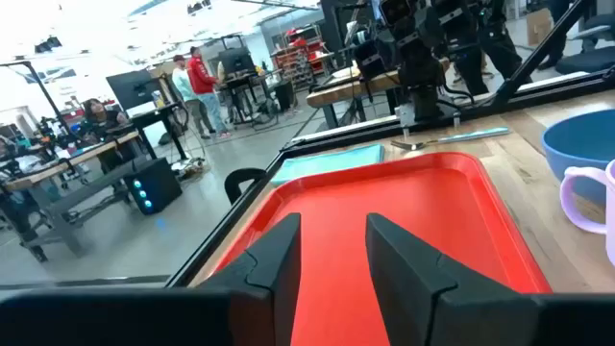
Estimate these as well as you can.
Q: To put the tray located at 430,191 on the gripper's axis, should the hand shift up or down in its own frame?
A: down
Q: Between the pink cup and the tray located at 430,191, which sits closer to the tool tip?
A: pink cup
